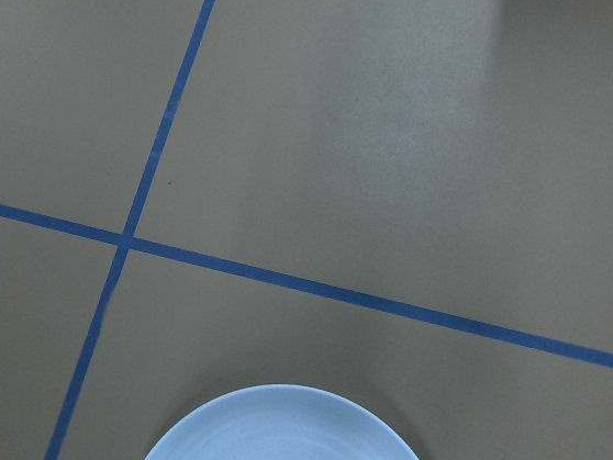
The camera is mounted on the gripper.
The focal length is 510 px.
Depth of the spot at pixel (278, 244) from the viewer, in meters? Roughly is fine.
Approx. 0.41 m

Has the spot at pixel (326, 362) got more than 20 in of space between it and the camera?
Nope

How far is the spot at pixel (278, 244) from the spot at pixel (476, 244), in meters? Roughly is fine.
Approx. 0.16 m

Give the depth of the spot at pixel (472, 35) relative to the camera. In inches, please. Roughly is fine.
Approx. 18 in

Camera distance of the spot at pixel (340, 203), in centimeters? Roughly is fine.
Approx. 42 cm

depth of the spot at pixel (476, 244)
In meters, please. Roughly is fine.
Approx. 0.41 m

